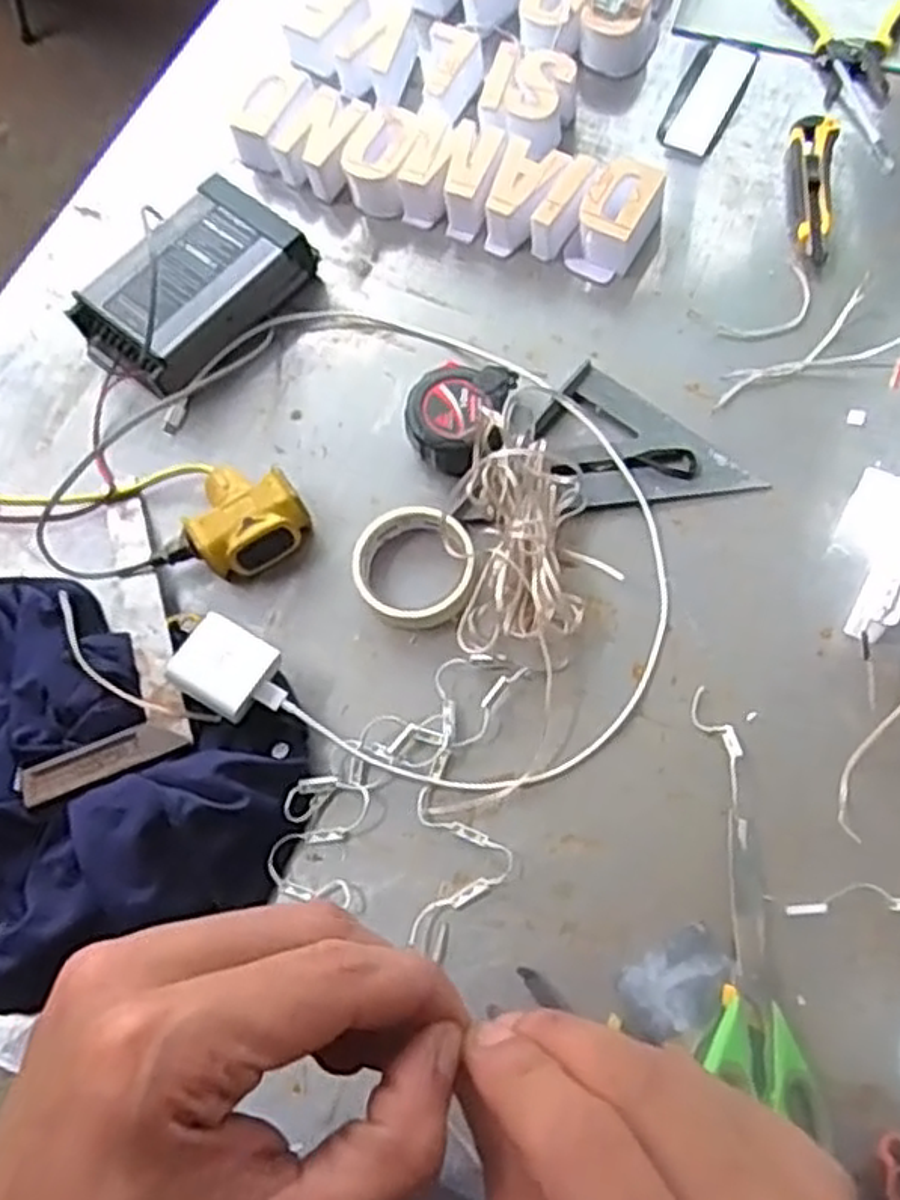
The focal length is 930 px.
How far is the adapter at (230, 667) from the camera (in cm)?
64.0
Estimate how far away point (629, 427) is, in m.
0.70
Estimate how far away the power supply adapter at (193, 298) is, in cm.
78.1
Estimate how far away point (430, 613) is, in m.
0.68
